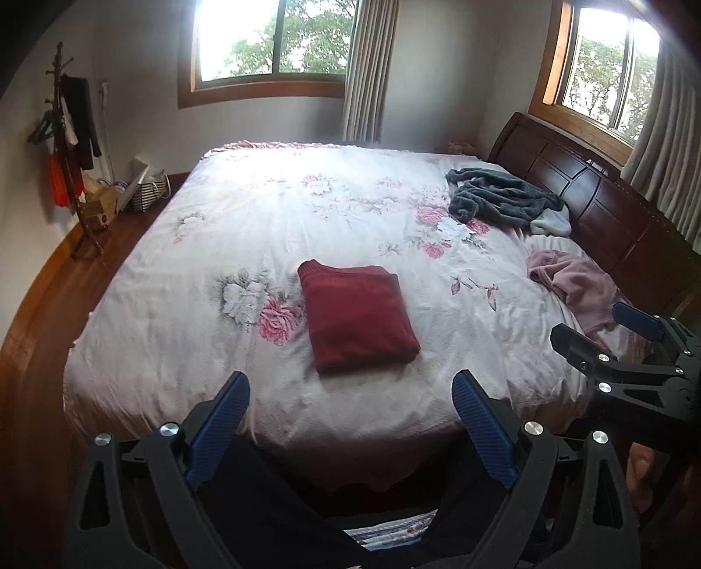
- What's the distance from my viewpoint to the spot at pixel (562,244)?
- 0.897m.
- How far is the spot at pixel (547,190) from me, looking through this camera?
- Roughly 1.178m from the viewpoint.
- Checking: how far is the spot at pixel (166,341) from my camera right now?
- Maybe 0.518m.
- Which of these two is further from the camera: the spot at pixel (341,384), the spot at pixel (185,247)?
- The spot at pixel (185,247), I'd say.
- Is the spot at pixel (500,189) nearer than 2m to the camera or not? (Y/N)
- Y
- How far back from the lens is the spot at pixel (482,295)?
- About 0.740m.
